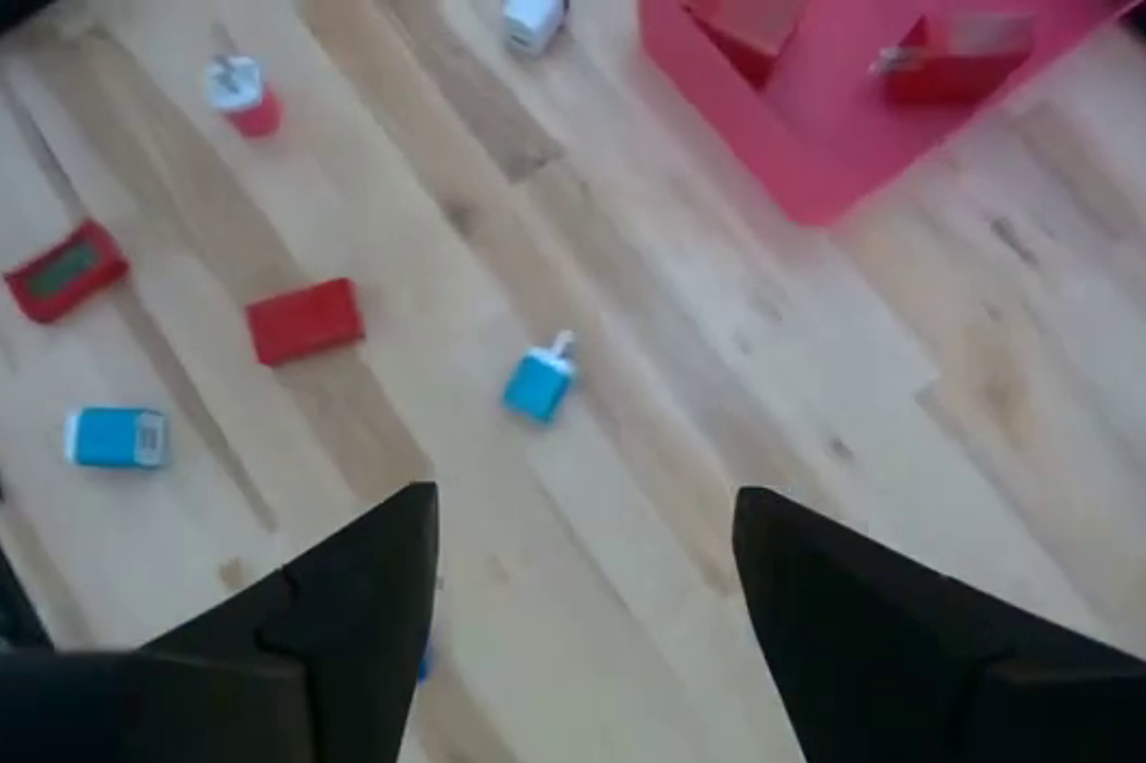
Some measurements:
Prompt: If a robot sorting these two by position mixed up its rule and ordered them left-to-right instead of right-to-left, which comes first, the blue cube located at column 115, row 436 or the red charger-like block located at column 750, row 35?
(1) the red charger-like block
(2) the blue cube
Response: 2

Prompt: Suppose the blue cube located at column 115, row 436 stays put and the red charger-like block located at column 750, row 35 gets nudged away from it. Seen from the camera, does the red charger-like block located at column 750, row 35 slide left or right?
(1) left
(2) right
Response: 2

